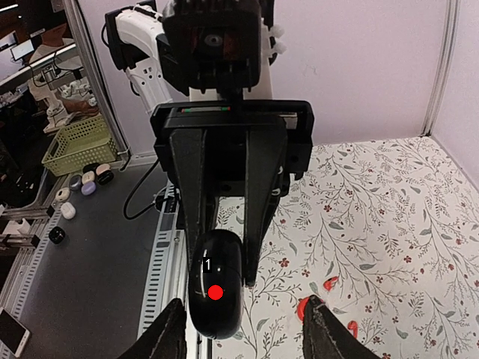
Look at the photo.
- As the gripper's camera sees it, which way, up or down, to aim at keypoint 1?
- Up
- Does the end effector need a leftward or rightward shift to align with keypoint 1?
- Left
